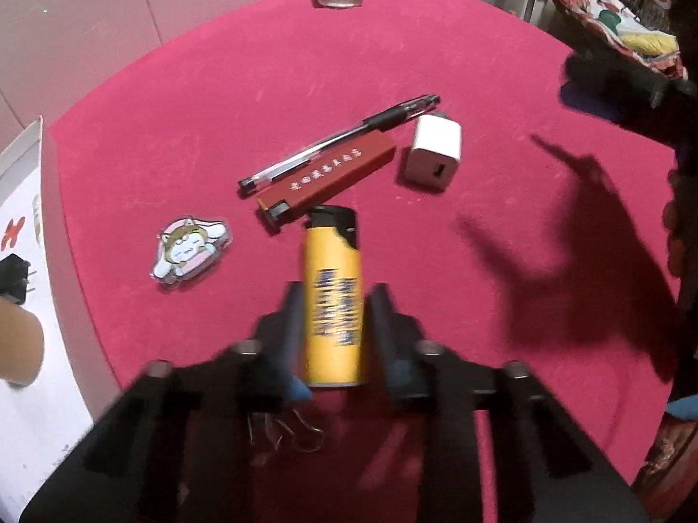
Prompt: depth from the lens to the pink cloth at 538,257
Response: 5.3 inches.

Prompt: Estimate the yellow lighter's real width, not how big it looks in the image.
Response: 0.9 inches.

